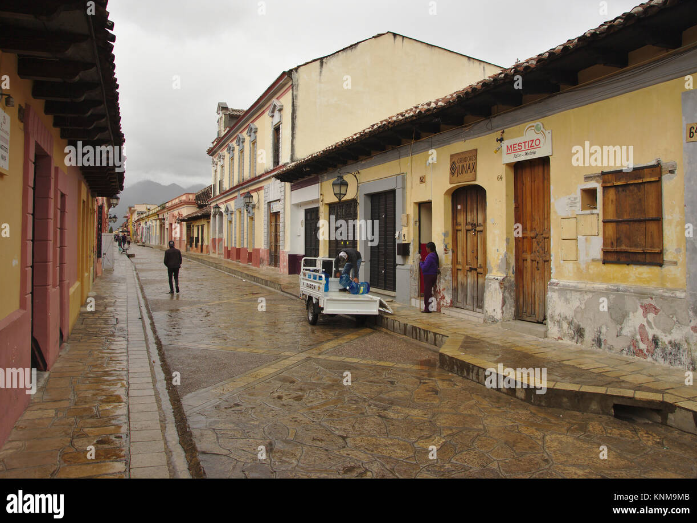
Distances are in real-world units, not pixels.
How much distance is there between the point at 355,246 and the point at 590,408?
959 centimetres

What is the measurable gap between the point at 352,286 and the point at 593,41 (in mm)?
5617

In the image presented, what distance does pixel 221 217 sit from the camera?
32.7 metres

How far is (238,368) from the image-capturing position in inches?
246

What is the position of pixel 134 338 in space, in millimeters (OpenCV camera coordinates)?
(-3455, 1233, 7827)

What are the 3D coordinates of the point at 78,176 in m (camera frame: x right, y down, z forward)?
(-5.42, -1.71, 9.73)

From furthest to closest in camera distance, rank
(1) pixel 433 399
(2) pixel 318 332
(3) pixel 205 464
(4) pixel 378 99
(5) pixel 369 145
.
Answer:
(4) pixel 378 99 → (5) pixel 369 145 → (2) pixel 318 332 → (1) pixel 433 399 → (3) pixel 205 464

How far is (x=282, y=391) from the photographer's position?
5.27 metres

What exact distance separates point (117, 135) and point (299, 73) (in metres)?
12.2

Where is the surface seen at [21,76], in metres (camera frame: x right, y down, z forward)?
(-2.86, -1.62, 4.23)

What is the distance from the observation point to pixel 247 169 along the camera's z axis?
26078 mm

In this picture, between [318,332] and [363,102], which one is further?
[363,102]

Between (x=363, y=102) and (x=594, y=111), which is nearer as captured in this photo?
(x=594, y=111)

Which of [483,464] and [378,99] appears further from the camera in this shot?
[378,99]

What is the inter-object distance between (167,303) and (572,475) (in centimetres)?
1071

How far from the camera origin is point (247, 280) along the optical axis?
19.3 metres

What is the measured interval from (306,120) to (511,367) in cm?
1500

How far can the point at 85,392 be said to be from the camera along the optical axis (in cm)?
497

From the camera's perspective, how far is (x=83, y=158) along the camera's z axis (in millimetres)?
8604

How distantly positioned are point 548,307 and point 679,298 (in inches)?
75.2

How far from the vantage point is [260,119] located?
23.5 meters

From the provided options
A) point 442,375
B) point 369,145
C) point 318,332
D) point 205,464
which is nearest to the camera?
point 205,464
